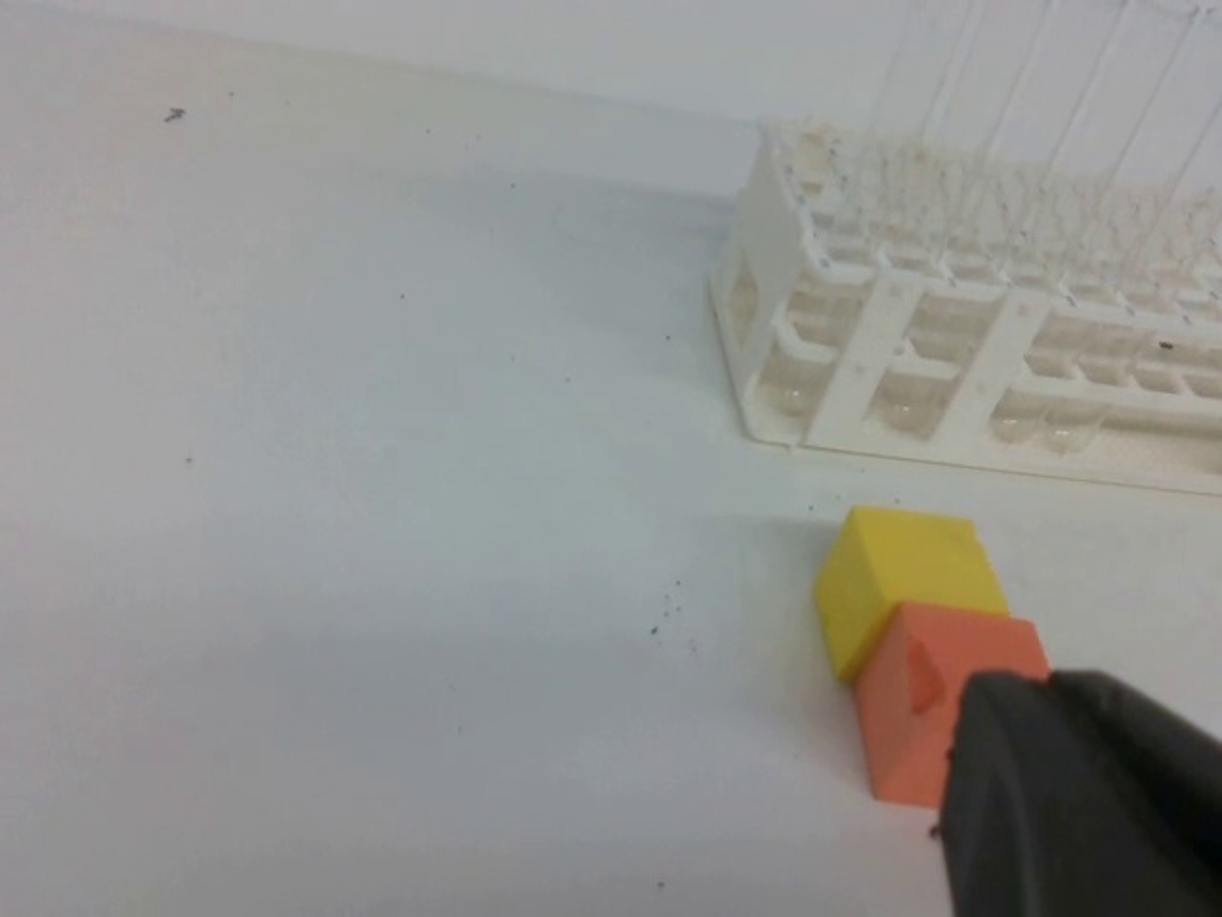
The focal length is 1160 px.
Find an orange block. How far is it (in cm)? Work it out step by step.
Position in the image: (909, 682)
Endpoints: (869, 766), (993, 616)
Span in pixels = √((993 − 869)² + (766 − 616)²) = 195 px
Actual span ≈ 5.1 cm
Depth = focal length × actual span ÷ span in pixels = 1160 × 5.1 ÷ 195 = 30.3 cm
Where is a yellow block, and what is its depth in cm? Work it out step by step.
Position in the image: (892, 554)
Endpoints: (820, 608), (978, 541)
Span in pixels = √((978 − 820)² + (608 − 541)²) = 172 px
Actual span ≈ 4.8 cm
Depth = focal length × actual span ÷ span in pixels = 1160 × 4.8 ÷ 172 = 32.4 cm
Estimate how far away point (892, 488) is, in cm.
40.8
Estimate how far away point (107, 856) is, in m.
0.245
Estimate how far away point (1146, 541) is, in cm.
40.8
